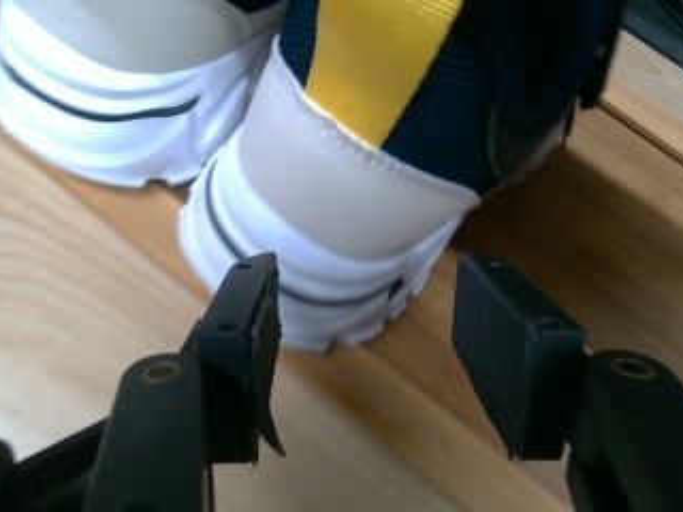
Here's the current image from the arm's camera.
Along the camera's viewing axis, the point at (530, 342) is 7.2 centimeters out.
Relative to the camera, the point at (528, 389) sits at a depth of 7.4 centimeters.
The camera is separated from the point at (233, 173) by 12.9 centimeters.
Looking at the point at (263, 122) and the point at (43, 329), what sits nearer the lens is the point at (263, 122).
The estimated distance from the point at (233, 173) to the point at (528, 389) is 9.3 centimeters.
The distance from the camera to the point at (366, 365) is 15.9 centimeters.
The point at (308, 254) appears at a camera distance of 12.8 centimeters.
The vector from the point at (308, 254) to the point at (366, 365) has a length of 5.2 centimeters.
